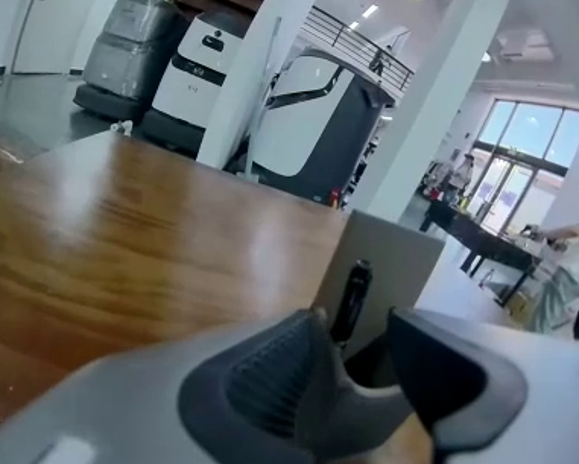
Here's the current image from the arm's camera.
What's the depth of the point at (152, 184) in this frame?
36.3 centimetres
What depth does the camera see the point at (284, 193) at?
57.6 centimetres
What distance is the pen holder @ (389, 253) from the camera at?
12.8 centimetres
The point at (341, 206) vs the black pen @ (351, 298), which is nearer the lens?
the black pen @ (351, 298)
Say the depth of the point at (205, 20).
118.3 centimetres
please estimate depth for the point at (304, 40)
417.0 centimetres
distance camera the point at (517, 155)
366.6 centimetres
